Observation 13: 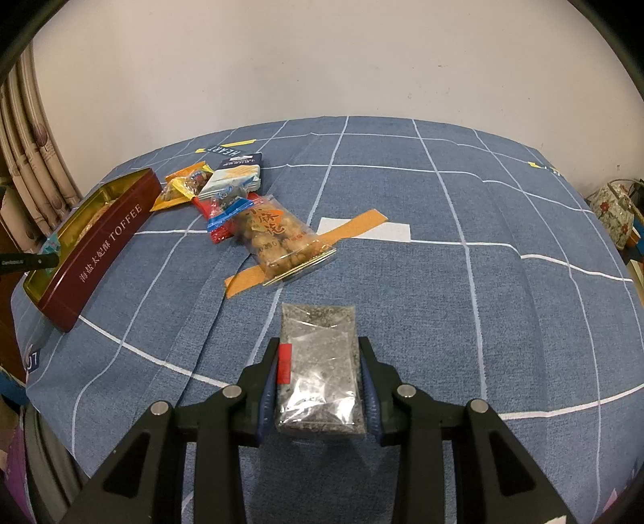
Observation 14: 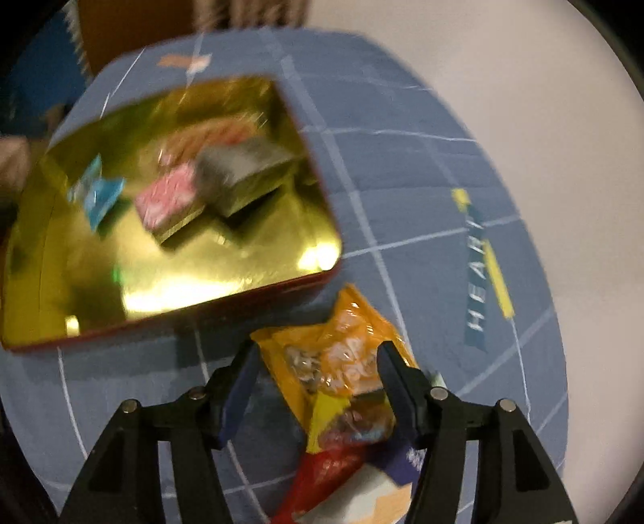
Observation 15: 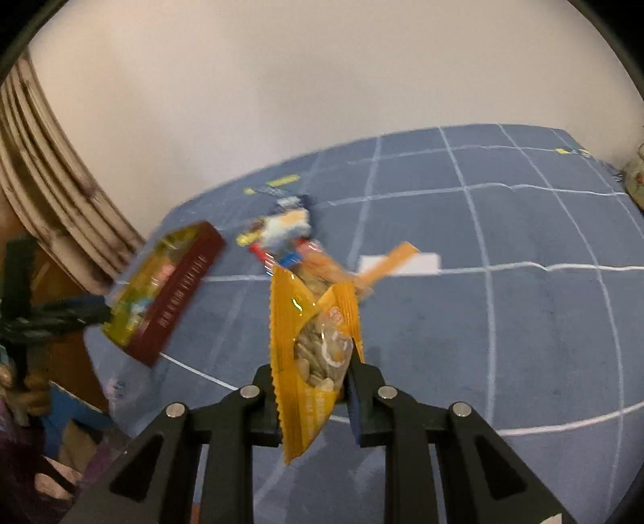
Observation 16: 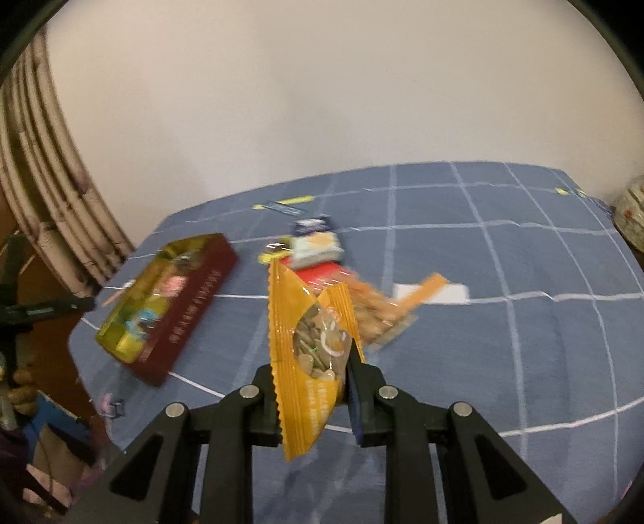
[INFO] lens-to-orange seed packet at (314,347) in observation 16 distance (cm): 8.7
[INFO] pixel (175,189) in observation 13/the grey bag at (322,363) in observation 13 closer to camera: grey bag at (322,363) in observation 13
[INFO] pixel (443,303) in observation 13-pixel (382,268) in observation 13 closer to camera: pixel (443,303) in observation 13
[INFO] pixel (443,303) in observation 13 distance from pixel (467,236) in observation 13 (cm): 7.5
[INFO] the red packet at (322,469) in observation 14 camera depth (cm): 10.7
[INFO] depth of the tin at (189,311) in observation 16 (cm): 28.3
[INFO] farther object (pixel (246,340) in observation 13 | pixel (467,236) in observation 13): pixel (467,236) in observation 13
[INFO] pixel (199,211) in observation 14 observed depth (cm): 14.7
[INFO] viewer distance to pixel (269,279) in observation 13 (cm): 16.8
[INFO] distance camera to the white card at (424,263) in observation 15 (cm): 20.6
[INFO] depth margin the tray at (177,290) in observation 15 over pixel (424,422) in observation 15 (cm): 25.0
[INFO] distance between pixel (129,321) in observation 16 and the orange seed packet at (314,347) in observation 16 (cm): 41.9
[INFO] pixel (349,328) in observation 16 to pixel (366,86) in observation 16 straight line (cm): 48.1
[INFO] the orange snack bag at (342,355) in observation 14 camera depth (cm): 11.8
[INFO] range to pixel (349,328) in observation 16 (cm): 11.4
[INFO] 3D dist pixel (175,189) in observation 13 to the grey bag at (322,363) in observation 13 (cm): 27.2
